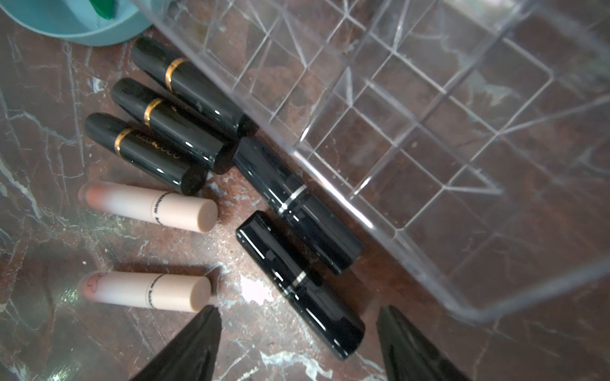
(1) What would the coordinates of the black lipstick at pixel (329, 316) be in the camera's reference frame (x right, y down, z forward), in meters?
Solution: (0.015, 0.054, 0.099)
